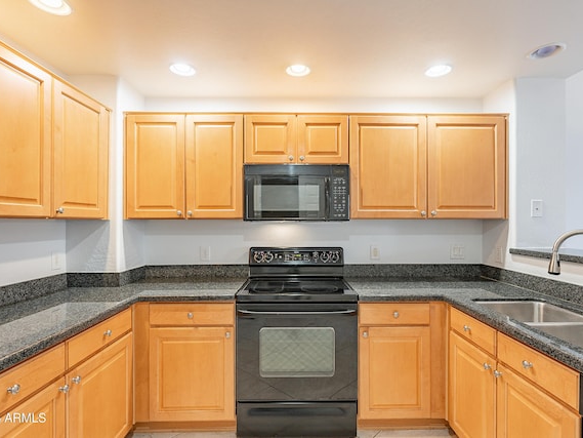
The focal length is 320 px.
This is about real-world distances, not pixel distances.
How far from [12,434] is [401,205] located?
2.27m

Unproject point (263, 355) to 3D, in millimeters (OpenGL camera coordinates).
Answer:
(-168, -835, -1979)

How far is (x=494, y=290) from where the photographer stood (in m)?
2.06

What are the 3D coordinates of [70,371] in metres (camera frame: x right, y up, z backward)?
(-0.95, -0.66, -1.41)

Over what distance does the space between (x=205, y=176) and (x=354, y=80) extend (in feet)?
4.10

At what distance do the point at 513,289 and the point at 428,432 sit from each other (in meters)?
1.07

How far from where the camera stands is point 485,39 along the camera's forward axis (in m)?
1.73

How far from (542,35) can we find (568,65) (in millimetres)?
525

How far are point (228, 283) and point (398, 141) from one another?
1591 mm

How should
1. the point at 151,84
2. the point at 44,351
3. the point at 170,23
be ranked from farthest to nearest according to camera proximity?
1. the point at 151,84
2. the point at 170,23
3. the point at 44,351

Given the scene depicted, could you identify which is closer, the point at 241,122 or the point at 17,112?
the point at 17,112

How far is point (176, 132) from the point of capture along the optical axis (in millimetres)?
2297

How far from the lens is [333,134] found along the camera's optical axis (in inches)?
90.2

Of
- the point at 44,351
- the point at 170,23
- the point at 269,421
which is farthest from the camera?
the point at 269,421

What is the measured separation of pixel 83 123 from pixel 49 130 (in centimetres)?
31

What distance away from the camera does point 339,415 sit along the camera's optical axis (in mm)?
1976

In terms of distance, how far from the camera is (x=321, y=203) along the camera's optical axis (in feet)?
7.42

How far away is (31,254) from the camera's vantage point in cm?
195

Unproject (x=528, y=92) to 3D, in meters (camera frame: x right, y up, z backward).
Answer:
(1.65, 0.88, -2.20)

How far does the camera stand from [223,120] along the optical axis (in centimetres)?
230

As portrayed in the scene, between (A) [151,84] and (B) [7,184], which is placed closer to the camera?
(B) [7,184]

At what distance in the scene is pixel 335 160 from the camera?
7.48 feet

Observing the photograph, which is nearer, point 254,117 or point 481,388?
point 481,388
